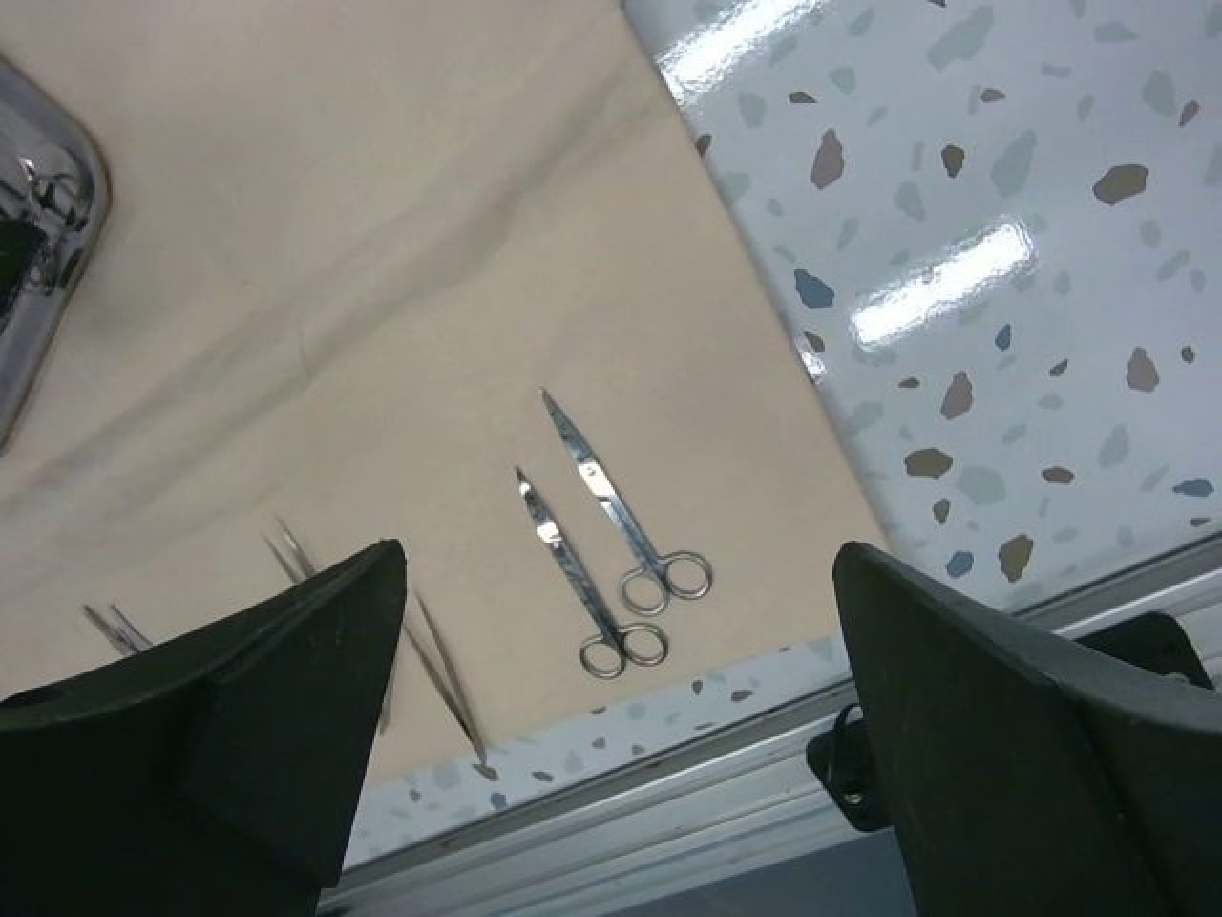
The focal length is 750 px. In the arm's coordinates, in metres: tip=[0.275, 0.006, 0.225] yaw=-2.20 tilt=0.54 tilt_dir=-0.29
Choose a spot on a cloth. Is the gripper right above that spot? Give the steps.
Cloth: pixel (396, 218)
Spot straight below the gripper: (715, 340)
Error right in the image ≈ -0.149 m
Error up in the image ≈ 0.054 m
Image right, in the arm's axes = (cos(yaw), sin(yaw)) = (cos(-2.20), sin(-2.20)) = (-0.589, -0.808)
Image up, in the arm's axes = (-sin(yaw), cos(yaw)) = (0.808, -0.589)
Move = error right · image right + error up · image up = -0.149 · (-0.589, -0.808) + 0.054 · (0.808, -0.589) = (0.131, 0.089) m
Goal = tip + move = (0.275, 0.006) + (0.131, 0.089) = (0.406, 0.095) m
Distance to move = √(0.131² + 0.089²) = 0.158 m
Lined up (within 0.02 m)? 0.158 ≥ 0.02, so no
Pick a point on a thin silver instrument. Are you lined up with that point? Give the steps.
Thin silver instrument: pixel (655, 568)
Spot straight below the gripper: (715, 340)
Error right in the image ≈ -0.027 m
Error up in the image ≈ -0.123 m
Image right, in the arm's axes = (cos(yaw), sin(yaw)) = (cos(-2.20), sin(-2.20)) = (-0.589, -0.808)
Image up, in the arm's axes = (-sin(yaw), cos(yaw)) = (0.808, -0.589)
Move = error right · image right + error up · image up = -0.027 · (-0.589, -0.808) + (-0.123) · (0.808, -0.589) = (-0.083, 0.094) m
Goal = tip + move = (0.275, 0.006) + (-0.083, 0.094) = (0.192, 0.100) m
Distance to move = √((-0.083)² + 0.094²) = 0.125 m
Lined up (within 0.02 m)? 0.125 ≥ 0.02, so no
